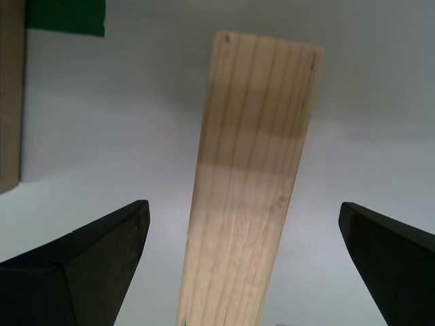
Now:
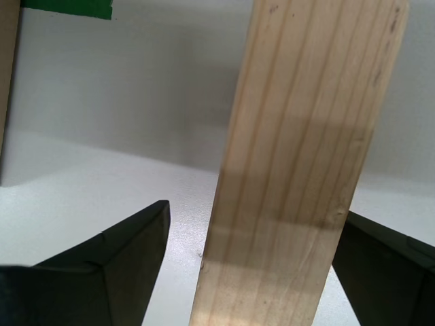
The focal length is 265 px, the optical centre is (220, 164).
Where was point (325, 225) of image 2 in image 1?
[273, 208]
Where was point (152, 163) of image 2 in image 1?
[147, 158]
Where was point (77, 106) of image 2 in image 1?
[79, 113]
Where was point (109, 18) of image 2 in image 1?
[103, 36]
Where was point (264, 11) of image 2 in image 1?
[219, 58]
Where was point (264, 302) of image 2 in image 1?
[234, 264]
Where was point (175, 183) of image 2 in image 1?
[168, 174]
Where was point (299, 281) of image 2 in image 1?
[258, 249]
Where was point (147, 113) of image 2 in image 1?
[140, 117]
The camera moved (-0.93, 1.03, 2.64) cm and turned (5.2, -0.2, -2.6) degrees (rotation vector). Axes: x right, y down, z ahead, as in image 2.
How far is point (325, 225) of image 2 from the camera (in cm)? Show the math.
In image 1: (273, 208)
Lens distortion: small
With the camera's turn undone = (273, 208) rotated by (-5.2, 0.2, 2.6) degrees = (272, 236)
Disparity in x = 272 - 325 = -53 px
Pixels from centre = 272 - 220 = 52 px
Depth = (focal length × move right - pixels from centre × move ahead) / disparity = (265 × (-0.93) - 52 × 2.64) / (-53) = (-246.45 - 137.28) / (-53) = -383.73 / (-53) = 7.2 cm
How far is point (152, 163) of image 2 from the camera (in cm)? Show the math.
In image 1: (147, 158)
Lens distortion: small
With the camera's turn undone = (147, 158) rotated by (-5.2, 0.2, 2.6) degrees = (148, 179)
Disparity in y = 179 - 163 = 16 px
Pixels from centre = 179 - 164 = 15 px
Depth = (focal length × move down - pixels from centre × move ahead) / disparity = (265 × 1.03 - 15 × 2.64) / 16 = (272.95 - 39.6) / 16 = 233.35 / 16 = 14.6 cm
